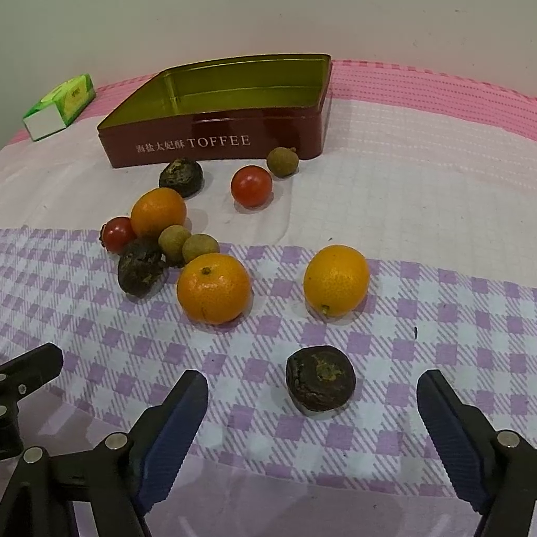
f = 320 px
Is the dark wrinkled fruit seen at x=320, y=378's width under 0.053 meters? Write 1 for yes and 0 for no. 1
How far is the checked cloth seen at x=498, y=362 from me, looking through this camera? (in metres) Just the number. 0.167
